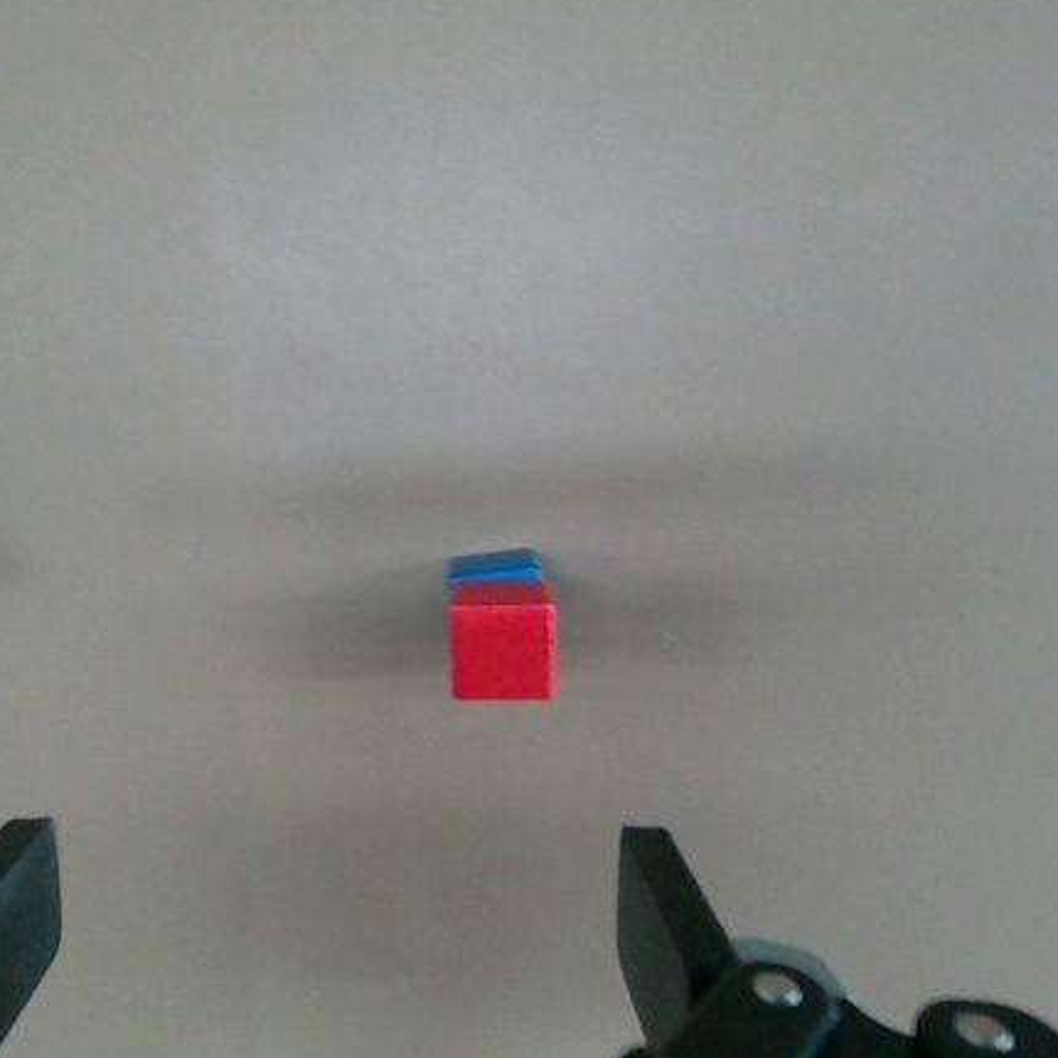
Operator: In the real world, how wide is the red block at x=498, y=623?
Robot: 0.049 m
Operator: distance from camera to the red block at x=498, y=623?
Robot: 0.457 m
